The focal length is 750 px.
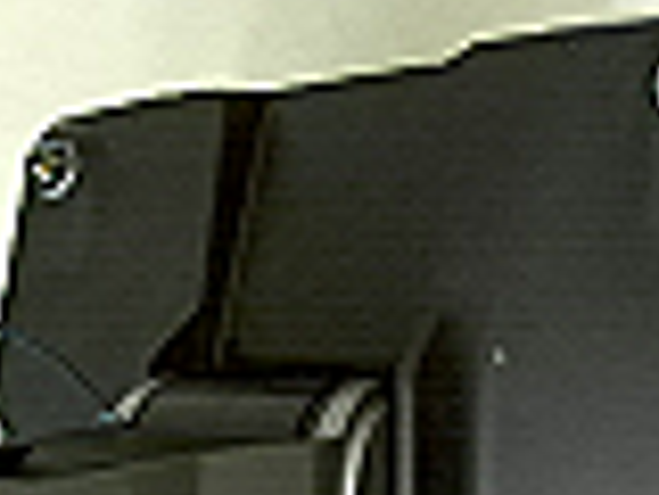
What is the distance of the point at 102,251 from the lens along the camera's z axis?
0.656 m

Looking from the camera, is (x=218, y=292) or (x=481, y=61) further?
(x=218, y=292)

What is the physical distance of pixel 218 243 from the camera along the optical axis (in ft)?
1.977

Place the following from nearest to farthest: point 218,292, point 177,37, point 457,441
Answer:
1. point 457,441
2. point 218,292
3. point 177,37

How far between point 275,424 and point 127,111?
0.364m

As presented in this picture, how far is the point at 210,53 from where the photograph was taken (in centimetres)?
98.5

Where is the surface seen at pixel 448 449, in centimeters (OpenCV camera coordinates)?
(7.3, 12.4, 44.7)

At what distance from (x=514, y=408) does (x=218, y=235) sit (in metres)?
0.278

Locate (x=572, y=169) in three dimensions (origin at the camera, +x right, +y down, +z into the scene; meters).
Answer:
(0.153, -0.050, 0.453)

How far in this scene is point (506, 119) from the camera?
0.480 meters

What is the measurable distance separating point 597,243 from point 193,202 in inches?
12.73

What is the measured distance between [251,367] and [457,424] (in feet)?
0.647

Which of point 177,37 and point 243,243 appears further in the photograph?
point 177,37

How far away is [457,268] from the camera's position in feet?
1.558

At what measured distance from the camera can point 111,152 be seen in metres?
0.673

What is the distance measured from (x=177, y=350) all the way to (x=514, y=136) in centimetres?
29.7

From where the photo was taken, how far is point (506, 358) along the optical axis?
0.448 metres

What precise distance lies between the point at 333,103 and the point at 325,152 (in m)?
0.044

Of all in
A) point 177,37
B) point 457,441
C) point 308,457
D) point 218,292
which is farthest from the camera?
point 177,37

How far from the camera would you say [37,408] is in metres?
0.663

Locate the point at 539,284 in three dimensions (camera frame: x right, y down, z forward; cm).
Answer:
(13.0, 2.3, 44.9)

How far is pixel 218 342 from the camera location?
0.596 meters

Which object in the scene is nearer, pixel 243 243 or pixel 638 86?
pixel 638 86
